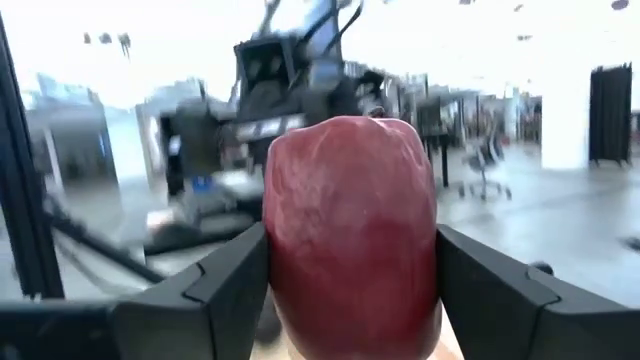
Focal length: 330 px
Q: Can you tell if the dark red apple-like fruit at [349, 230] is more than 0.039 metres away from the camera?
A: yep
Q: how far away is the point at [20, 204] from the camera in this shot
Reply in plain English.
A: 0.43 metres, roughly.
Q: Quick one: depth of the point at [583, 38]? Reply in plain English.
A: Estimated at 4.74 metres.
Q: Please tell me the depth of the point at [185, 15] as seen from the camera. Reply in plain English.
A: That's 3.99 metres.
